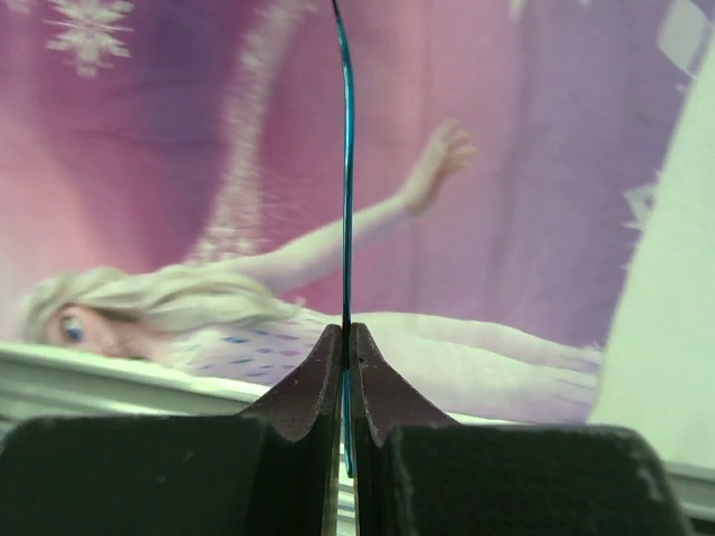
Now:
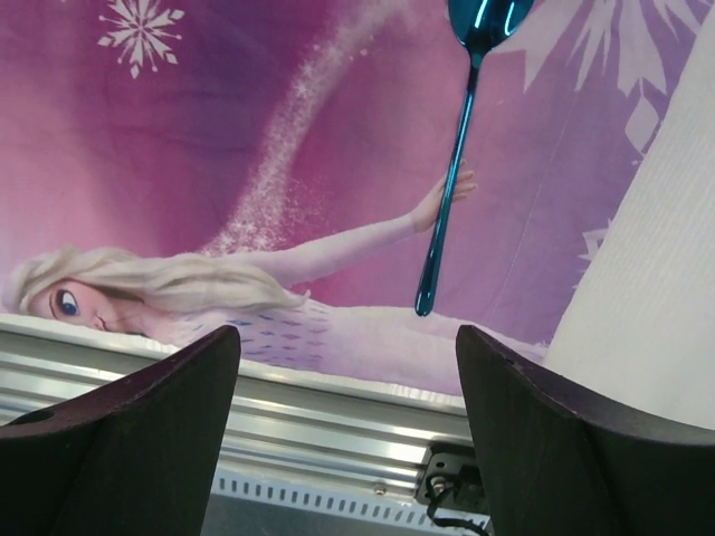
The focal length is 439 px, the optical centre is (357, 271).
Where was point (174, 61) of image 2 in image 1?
[127, 55]
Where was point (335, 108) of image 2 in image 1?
[294, 79]
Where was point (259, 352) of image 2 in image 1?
[260, 373]
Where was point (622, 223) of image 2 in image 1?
[679, 175]
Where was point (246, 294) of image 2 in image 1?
[236, 306]
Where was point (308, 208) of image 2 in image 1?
[287, 201]
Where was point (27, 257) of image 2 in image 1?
[31, 284]
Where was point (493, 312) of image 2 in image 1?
[522, 308]
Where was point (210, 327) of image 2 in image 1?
[206, 347]
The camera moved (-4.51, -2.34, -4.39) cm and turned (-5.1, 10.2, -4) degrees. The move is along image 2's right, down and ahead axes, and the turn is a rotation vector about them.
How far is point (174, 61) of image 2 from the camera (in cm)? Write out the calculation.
Same point in image 1: (127, 55)
Lens distortion: small
Without the rotation = (127, 55) rotated by (5.1, -10.2, 4) degrees = (20, -49)
Shift in x = 20 - 174 = -154 px
Pixels from centre = 20 - 357 = -337 px
Depth = (focal length * move right - pixels from centre * move ahead) / shift = (439 * (-4.51) - (-337) * (-4.39)) / (-154) = (-1979.89 - 1479.43) / (-154) = -3459.32 / (-154) = 22.5 cm
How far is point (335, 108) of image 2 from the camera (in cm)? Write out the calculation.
Same point in image 1: (294, 79)
Lens distortion: small
Without the rotation = (294, 79) rotated by (5.1, -10.2, 4) degrees = (223, 14)
Shift in x = 223 - 335 = -112 px
Pixels from centre = 223 - 357 = -134 px
Depth = (focal length * move right - pixels from centre * move ahead) / shift = (439 * (-4.51) - (-134) * (-4.39)) / (-112) = (-1979.89 - 588.26) / (-112) = -2568.15 / (-112) = 22.9 cm
